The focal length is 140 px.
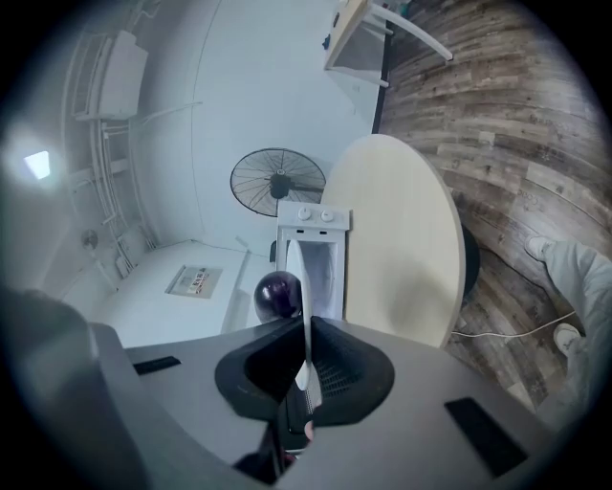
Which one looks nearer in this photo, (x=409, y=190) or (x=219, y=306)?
(x=409, y=190)

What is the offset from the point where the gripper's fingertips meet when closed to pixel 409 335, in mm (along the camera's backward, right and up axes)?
(-108, 197, -116)

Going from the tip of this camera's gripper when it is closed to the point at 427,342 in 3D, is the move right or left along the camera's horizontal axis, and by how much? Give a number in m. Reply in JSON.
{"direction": "right", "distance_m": 0.204}

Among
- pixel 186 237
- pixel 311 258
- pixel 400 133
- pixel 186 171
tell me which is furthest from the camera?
pixel 186 237

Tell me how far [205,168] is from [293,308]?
1968 mm

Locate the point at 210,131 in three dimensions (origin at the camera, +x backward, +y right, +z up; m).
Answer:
(-1.150, -1.071, 1.248)

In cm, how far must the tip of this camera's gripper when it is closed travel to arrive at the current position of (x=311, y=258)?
60.8

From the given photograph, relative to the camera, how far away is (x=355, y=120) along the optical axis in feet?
4.174

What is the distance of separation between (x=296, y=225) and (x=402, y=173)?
0.319 metres

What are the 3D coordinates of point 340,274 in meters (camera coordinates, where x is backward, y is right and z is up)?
(-0.504, 0.114, -0.101)

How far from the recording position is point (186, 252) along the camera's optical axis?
63.92 inches

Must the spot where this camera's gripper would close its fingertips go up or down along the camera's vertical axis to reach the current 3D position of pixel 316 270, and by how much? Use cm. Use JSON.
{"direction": "down", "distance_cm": 6.9}

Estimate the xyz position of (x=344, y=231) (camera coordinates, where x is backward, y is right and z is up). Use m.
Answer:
(-0.513, 0.130, 0.054)

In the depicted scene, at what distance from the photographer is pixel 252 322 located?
1.207 meters

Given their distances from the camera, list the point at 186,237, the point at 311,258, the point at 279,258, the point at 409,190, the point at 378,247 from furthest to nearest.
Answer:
the point at 186,237 > the point at 311,258 > the point at 279,258 > the point at 378,247 > the point at 409,190

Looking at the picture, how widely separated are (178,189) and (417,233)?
7.558 ft

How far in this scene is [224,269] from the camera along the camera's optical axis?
4.950 feet

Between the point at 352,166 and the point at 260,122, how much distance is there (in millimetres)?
1381

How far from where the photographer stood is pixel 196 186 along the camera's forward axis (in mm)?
1430

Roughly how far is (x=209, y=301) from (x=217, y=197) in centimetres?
120.5

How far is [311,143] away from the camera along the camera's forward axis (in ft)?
4.517

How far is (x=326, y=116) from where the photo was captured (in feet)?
4.059

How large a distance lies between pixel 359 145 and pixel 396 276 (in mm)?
449

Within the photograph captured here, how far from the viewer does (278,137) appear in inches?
51.47

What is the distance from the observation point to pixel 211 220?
169.3cm

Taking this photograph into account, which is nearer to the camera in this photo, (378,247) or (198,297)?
(378,247)

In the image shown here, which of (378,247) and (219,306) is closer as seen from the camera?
(378,247)
